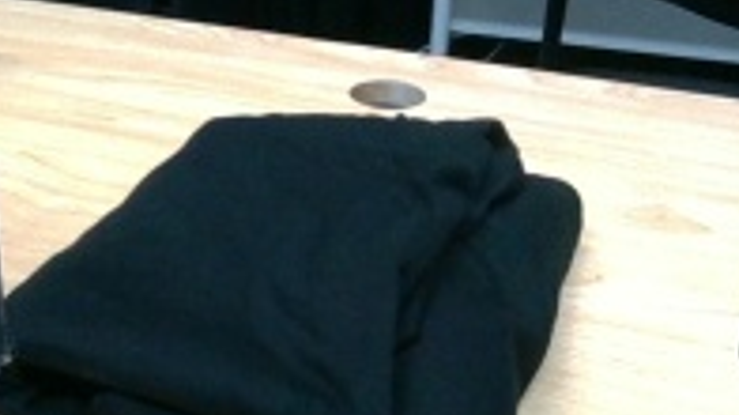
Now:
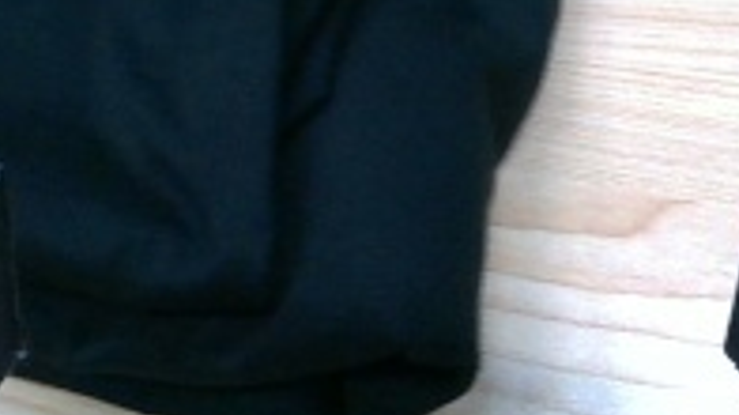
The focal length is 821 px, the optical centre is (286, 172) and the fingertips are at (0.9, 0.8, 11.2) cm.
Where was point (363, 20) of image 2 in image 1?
[438, 294]
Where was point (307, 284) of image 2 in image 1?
out of view
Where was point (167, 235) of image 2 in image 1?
[319, 403]
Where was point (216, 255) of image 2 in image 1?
out of view
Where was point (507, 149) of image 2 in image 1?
[523, 394]
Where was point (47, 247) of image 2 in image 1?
[244, 402]
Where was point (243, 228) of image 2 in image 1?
[375, 400]
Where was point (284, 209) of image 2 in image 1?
[396, 394]
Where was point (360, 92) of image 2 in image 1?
[439, 335]
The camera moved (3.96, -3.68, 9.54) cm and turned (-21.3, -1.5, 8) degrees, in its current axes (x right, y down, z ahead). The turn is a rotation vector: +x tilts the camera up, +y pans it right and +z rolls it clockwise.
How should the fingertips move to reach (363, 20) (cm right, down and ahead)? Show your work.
In image 1: (438, 294)
Lens distortion: small
Without the rotation = (438, 294) rotated by (21.3, 1.5, -8) degrees = (458, -39)
Disparity in x = 458 - 363 = 95 px
Pixels from centre = 458 - 286 = 172 px
Depth = (focal length * move right - pixels from centre * move ahead) / disparity = (821 * 3.96 - 172 * 9.54) / 95 = (3251.16 - 1640.88) / 95 = 1610.28 / 95 = 17.0 cm
Right of the camera = (x - centre x) * depth / focal length = (363 - 286) * 17.0 / 821 = 1.6 cm
Down from the camera = (y - centre y) * depth / focal length = (20 - 172) * 17.0 / 821 = -3.1 cm
Offset = (right, down, depth) - fingertips = (1.6, -3.1, 17.0) - (0.9, 0.8, 11.2) = (0.7, -3.9, 5.8) cm
Between the fingers? no
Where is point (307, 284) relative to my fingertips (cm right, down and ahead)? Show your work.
In image 1: out of view, so can't triangulate
Estimated depth ~ 13.3 cm
Right of the camera = (x - centre x) * depth / focal length = (307 - 286) * 13.3 / 821 = 0.3 cm
Down from the camera = (y - centre y) * depth / focal length = (284 - 172) * 13.3 / 821 = 1.8 cm
Offset = (right, down, depth) - fingertips = (0.3, 1.8, 13.3) - (0.9, 0.8, 11.2) = (-0.6, 1.0, 2.1) cm
Between the fingers? no
